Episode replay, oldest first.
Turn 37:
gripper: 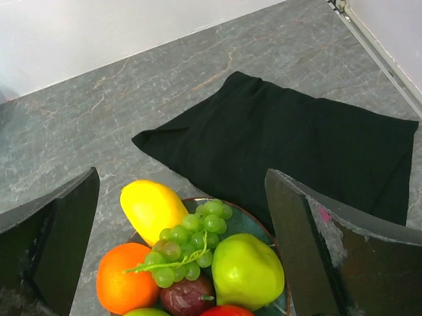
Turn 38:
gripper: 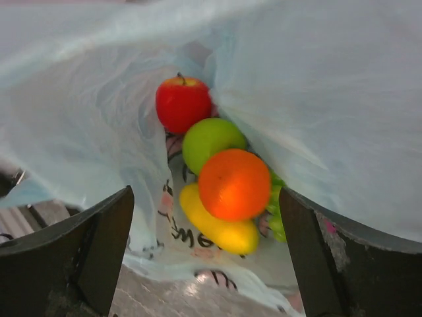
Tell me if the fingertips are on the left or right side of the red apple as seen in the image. right
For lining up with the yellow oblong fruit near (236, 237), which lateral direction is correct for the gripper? right
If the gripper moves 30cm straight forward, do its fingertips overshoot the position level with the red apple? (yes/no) Yes.
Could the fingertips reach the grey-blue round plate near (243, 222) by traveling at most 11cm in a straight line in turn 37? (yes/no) No.
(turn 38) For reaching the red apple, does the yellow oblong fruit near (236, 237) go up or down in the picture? up
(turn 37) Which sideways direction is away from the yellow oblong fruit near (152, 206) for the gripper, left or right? right
